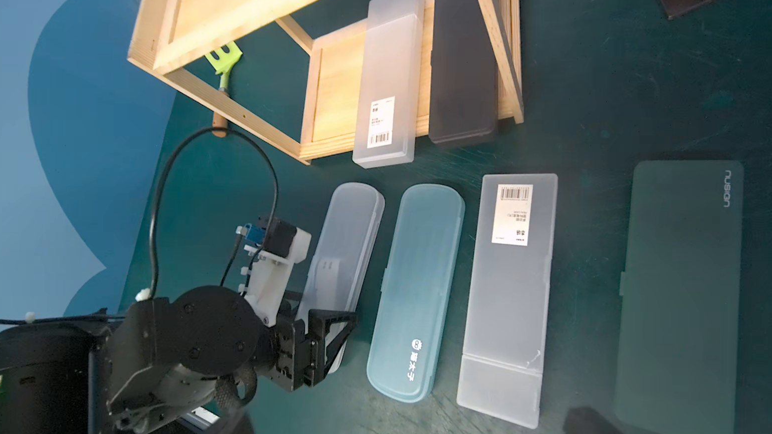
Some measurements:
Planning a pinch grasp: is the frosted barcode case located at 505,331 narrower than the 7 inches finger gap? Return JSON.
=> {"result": true}
